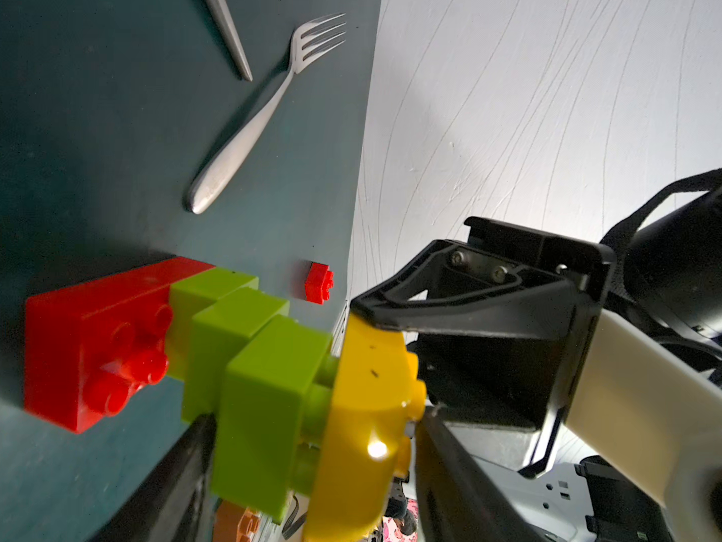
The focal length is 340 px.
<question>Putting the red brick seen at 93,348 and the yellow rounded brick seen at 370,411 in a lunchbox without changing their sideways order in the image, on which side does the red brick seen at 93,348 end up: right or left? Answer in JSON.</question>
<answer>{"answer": "left"}</answer>
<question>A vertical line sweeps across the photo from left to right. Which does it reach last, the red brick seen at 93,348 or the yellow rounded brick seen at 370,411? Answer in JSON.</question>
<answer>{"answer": "the yellow rounded brick"}</answer>
